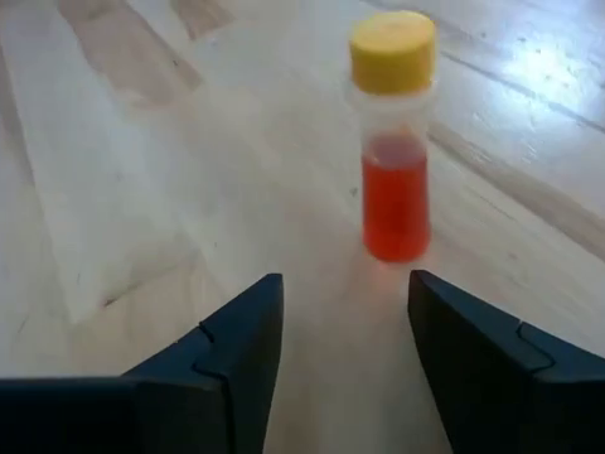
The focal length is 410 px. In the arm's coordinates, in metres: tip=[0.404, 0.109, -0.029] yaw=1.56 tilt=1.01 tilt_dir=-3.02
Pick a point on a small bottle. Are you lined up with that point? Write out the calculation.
Small bottle: pixel (392, 39)
Where the gripper would land if lowered straight down: (356, 294)
Error right in the image: about 0.015 m
Error up in the image: about 0.009 m
Image right, in the arm's axes = (cos(yaw), sin(yaw)) = (cos(1.56), sin(1.56)) = (0.011, 1.000)
Image up, in the arm's axes = (-sin(yaw), cos(yaw)) = (-1.000, 0.011)
Move = error right * image right + error up * image up = 0.015 * (0.011, 1.000) + 0.009 * (-1.000, 0.011) = (-0.009, 0.015) m
New position = tip + move = (0.404, 0.109) + (-0.009, 0.015) = (0.395, 0.124) m
Distance to move = sqrt((-0.009)^2 + 0.015^2) = 0.017 m
Lined up (within 0.02 m)? 0.017 < 0.02, so yes
